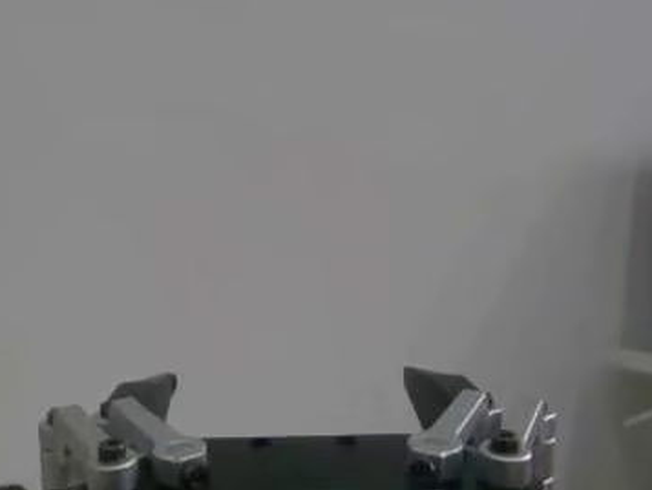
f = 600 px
Give an estimate of the distance between the surface at (417, 207) and the surface at (81, 61). Report lengths in centimeters.
=> 38.0 cm
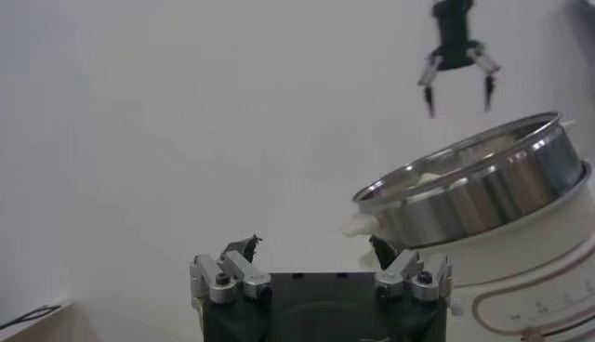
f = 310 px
Give an estimate of the distance between the surface at (138, 57) and the surface at (202, 33). Report lengths in centimeters.
=> 15.1 cm
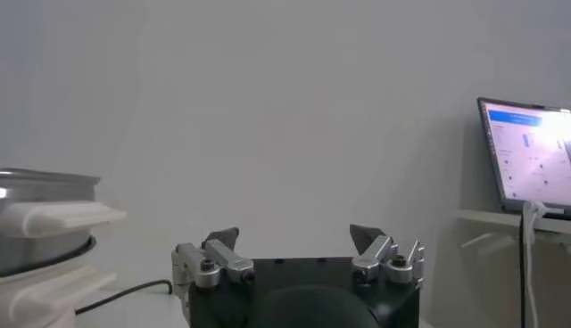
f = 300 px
Give an estimate of the distance between the surface at (360, 100) and the surface at (251, 207). Report lengths in centimeters.
=> 34.5 cm
